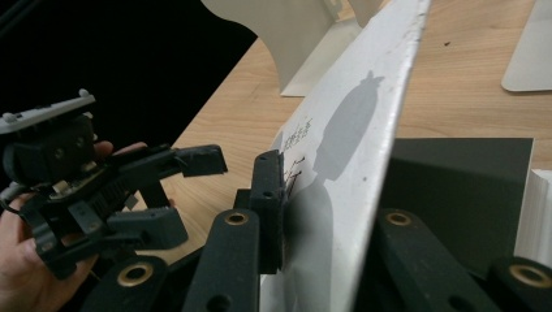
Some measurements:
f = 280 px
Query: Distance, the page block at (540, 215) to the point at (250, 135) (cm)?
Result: Roughly 27.3 centimetres in a straight line.
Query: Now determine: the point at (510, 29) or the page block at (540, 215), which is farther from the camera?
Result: The point at (510, 29), I'd say.
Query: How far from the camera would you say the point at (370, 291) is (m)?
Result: Close to 0.065 metres.
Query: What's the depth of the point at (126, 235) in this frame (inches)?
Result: It's roughly 6.0 inches from the lens.
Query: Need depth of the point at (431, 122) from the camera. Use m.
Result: The depth is 0.192 metres.
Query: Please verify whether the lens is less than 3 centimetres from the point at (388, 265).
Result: no
